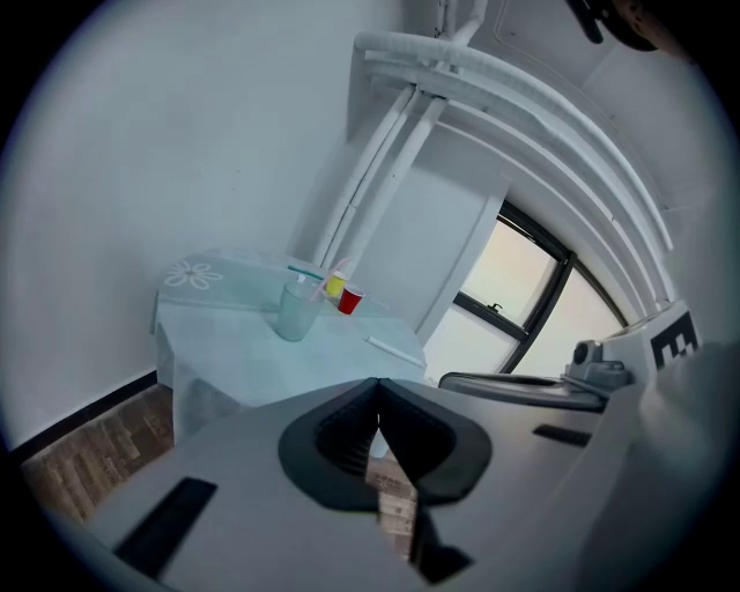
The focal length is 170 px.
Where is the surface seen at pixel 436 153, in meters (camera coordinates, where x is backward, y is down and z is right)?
(-0.902, -0.919, 0.408)

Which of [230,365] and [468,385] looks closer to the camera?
[468,385]

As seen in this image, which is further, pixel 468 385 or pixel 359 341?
pixel 359 341

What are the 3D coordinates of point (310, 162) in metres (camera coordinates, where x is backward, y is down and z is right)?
(-0.837, -0.776, -0.363)

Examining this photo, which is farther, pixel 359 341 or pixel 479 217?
pixel 479 217

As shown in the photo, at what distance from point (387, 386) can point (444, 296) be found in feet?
3.49

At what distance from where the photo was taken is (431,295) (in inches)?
42.69

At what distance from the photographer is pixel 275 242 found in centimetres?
95.7

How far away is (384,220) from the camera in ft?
3.41

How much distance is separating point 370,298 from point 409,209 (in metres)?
0.63

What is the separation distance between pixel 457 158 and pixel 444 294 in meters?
0.89

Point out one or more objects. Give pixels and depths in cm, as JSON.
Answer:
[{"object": "cup", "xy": [297, 311], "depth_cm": 28.4}]

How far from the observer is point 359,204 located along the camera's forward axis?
2.845 feet

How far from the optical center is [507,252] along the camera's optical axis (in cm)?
122.3

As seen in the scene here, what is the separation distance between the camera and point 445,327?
4.524 feet

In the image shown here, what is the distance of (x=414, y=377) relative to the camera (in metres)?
0.38

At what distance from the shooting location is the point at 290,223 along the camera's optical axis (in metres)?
1.00

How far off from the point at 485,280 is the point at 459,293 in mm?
268
